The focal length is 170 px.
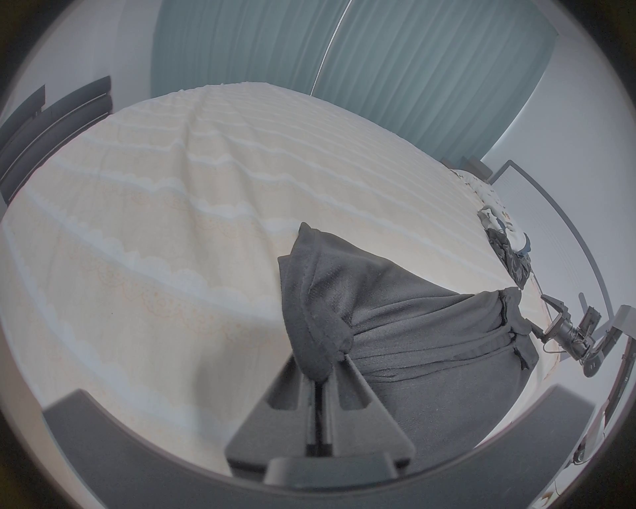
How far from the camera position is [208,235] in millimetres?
122

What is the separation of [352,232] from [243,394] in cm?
17.1

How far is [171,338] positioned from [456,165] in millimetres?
2226

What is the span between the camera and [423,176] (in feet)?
1.621

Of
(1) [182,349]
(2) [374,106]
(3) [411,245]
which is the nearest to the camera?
(1) [182,349]

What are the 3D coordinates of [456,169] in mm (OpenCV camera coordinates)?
(1316, -803, 1234)

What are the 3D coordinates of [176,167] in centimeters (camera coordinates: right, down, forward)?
(-15.7, -9.6, 14.4)

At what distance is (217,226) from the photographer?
0.424 feet

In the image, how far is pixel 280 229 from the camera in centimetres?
15.3

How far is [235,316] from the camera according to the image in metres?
0.098

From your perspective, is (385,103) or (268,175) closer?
(268,175)

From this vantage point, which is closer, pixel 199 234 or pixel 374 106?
pixel 199 234

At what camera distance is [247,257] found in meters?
0.125

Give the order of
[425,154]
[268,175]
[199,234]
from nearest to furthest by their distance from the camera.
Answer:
[199,234], [268,175], [425,154]

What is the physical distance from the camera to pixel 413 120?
1089 mm

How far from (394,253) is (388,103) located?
152.9cm

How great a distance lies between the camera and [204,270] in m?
0.106

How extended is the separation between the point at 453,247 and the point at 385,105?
1425mm

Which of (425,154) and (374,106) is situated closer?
(425,154)

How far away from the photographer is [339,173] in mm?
258

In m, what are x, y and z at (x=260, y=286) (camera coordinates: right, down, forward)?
(-0.040, 0.022, 0.116)

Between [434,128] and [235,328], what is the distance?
6.108 feet

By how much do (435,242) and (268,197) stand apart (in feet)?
0.868
